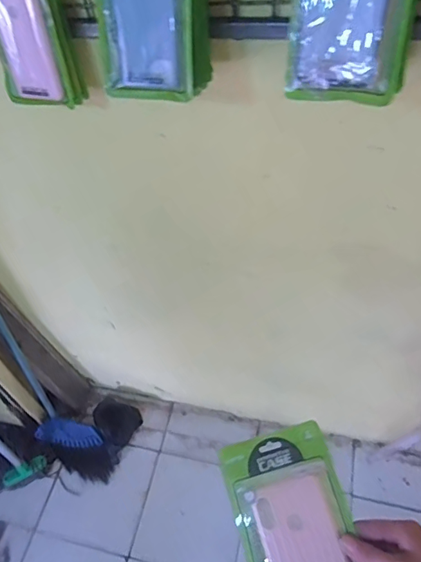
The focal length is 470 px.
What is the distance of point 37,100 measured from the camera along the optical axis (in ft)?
2.217

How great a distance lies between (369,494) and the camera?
142.5cm

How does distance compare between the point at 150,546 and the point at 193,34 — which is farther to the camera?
the point at 150,546

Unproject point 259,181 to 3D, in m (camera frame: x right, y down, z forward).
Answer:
(0.089, -0.181, 0.840)

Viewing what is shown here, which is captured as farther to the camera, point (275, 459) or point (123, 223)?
point (123, 223)

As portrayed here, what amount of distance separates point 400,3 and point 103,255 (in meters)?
0.838

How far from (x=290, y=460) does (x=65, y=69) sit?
0.580 m

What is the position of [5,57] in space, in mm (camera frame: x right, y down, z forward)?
(-288, -315, 641)

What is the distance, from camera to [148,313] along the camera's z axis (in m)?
1.278

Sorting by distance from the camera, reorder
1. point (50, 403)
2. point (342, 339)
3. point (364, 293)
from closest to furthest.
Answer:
1. point (364, 293)
2. point (342, 339)
3. point (50, 403)

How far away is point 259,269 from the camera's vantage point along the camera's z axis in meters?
1.054

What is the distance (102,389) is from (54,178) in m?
0.957

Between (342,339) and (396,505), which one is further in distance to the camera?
(396,505)

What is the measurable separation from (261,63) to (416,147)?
0.334 m

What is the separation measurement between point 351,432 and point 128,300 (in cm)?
81.6

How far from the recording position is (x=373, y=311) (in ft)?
3.372

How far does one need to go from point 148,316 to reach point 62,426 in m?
0.544

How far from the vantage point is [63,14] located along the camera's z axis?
0.602 meters

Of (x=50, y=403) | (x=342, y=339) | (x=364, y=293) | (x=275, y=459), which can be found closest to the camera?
(x=275, y=459)

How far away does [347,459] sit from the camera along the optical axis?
147.7cm

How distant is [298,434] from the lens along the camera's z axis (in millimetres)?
520

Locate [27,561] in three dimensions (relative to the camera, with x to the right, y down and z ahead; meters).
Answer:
(-0.521, 0.790, 1.369)

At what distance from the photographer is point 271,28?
562mm
